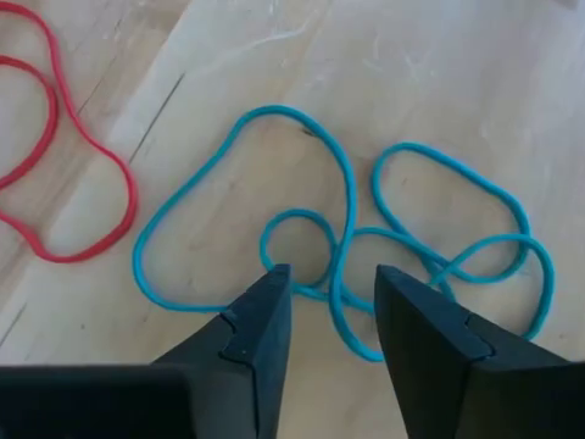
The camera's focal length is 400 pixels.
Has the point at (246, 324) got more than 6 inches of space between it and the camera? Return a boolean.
false
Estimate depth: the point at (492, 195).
approx. 5.2 inches
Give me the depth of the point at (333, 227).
approx. 5.0 inches
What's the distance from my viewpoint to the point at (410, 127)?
approx. 5.4 inches
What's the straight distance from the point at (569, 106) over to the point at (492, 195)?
approx. 1.9 inches
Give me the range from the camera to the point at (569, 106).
approx. 5.6 inches
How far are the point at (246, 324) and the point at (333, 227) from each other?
approx. 2.5 inches
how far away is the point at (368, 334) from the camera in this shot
approx. 4.8 inches
